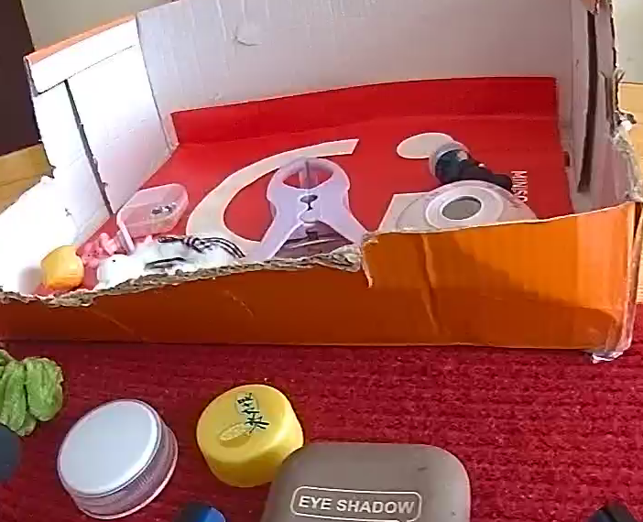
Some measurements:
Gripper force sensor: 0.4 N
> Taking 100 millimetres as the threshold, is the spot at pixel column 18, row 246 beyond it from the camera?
Yes
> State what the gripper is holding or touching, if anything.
No gripper is clearly visible, and nothing appears to be held.
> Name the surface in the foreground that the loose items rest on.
Red textured fabric
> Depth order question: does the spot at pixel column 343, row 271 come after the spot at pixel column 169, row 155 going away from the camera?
No
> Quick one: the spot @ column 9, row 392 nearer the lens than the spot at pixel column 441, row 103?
Yes
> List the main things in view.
Cardboard box, purple clip, roll of tape, yellow cap, white-lidded round container, eye shadow case, green scrunched item
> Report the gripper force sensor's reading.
The gripper force sensor reads 0.4 N.
